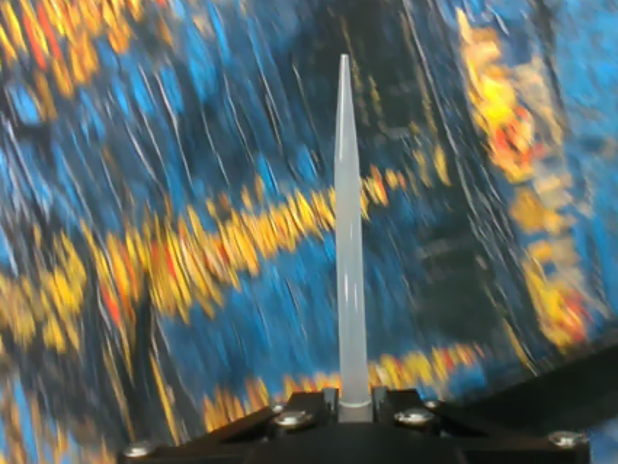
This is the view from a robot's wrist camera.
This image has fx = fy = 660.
Which one is closer to the lens, the cloth at (70, 255) or the spot at pixel (323, 13), in this image?

The spot at pixel (323, 13) is closer to the camera.

Which is more close to camera, the spot at pixel (205, 354) or the spot at pixel (496, 90)?

Going with the spot at pixel (496, 90).

What's the camera's distance to the spot at pixel (522, 12)?

About 11.9 inches from the camera.

